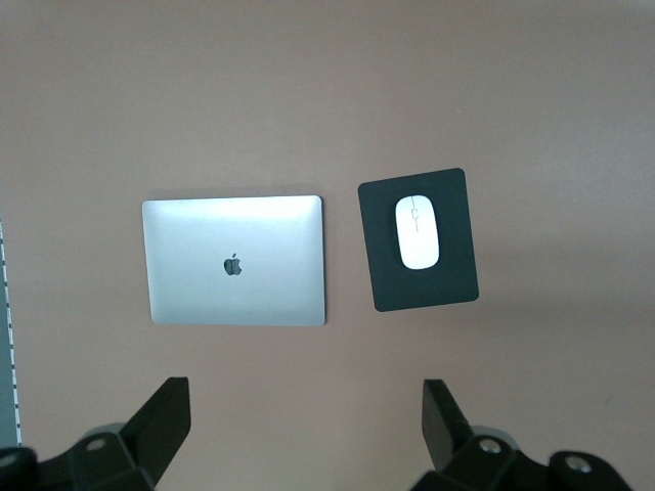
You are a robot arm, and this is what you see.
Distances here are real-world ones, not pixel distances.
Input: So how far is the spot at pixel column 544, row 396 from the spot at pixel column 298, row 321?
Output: 413 mm.
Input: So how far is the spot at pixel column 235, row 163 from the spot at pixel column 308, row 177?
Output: 122 mm.
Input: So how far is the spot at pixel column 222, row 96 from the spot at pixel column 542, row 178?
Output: 513 mm.
